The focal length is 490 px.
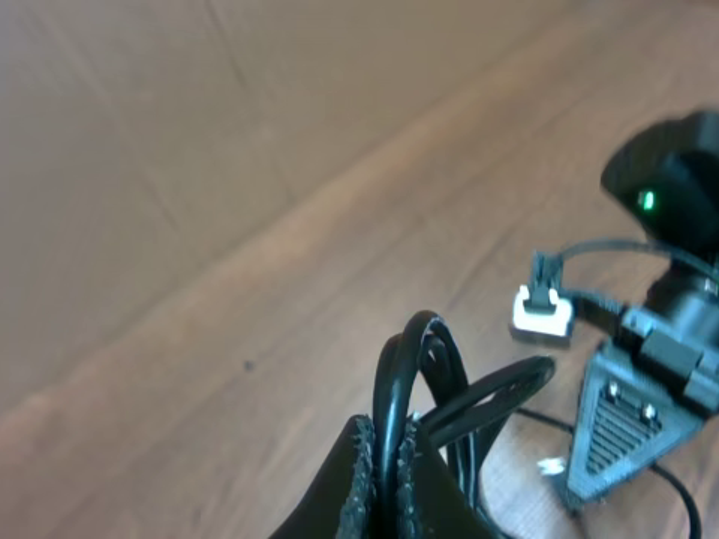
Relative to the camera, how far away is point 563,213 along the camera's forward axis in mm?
569

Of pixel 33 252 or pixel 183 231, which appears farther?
pixel 183 231

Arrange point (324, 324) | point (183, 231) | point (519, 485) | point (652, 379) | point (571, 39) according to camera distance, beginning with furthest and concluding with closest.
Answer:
1. point (571, 39)
2. point (183, 231)
3. point (324, 324)
4. point (519, 485)
5. point (652, 379)

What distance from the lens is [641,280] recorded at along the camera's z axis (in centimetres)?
48.9

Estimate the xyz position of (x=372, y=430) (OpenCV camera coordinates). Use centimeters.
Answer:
(0.2, 2.8, 8.4)

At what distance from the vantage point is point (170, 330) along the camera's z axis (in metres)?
0.586

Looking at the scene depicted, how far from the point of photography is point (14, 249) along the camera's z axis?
19.30 inches

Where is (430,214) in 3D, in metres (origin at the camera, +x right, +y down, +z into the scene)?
(0.091, -0.069, 0.614)

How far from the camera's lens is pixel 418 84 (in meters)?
0.726

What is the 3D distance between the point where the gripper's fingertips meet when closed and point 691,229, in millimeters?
256

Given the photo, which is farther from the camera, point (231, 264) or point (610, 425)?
point (231, 264)

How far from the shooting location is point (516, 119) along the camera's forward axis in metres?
0.699

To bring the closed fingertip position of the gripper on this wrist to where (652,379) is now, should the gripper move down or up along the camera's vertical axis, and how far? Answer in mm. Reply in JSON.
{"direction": "down", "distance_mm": 28}

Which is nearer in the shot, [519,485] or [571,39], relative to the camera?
[519,485]

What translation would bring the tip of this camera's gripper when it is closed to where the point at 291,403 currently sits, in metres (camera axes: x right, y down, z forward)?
(-0.073, 0.100, 0.397)

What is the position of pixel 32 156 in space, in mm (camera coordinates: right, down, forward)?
(-297, -103, 462)

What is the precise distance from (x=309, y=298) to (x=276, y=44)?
0.291 m

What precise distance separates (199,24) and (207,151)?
13.2 cm

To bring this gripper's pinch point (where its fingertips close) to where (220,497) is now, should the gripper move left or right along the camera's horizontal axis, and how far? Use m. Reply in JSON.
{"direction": "left", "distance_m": 0.131}

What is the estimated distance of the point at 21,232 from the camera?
0.487 m

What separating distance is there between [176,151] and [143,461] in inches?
12.64

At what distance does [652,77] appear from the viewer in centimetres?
69.7

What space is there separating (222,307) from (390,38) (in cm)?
41.4

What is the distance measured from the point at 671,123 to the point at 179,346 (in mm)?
517

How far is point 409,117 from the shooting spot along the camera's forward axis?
74.6cm

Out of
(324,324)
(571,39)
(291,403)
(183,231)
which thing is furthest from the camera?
(571,39)

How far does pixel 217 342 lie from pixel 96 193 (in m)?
0.198
